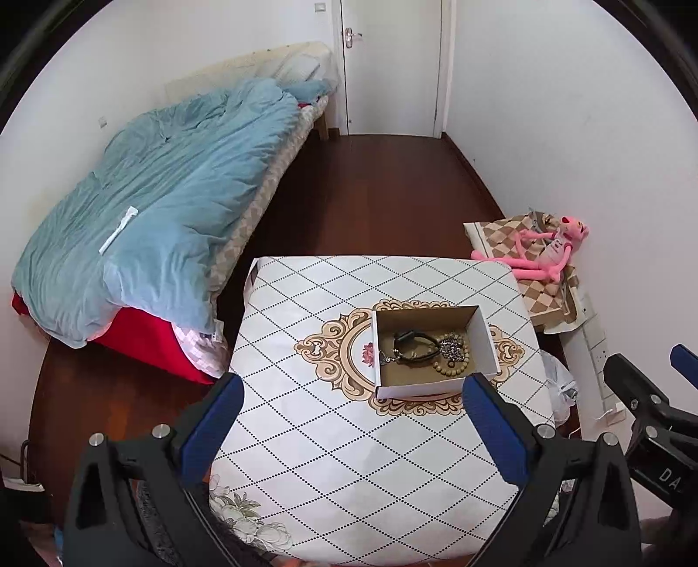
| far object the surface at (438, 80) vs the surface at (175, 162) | the surface at (438, 80) |
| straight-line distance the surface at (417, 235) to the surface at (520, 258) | 0.55 m |
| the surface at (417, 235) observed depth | 1.28 m |
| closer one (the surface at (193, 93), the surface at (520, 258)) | the surface at (520, 258) |
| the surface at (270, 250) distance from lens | 1.24 m |
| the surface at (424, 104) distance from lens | 1.83 m |
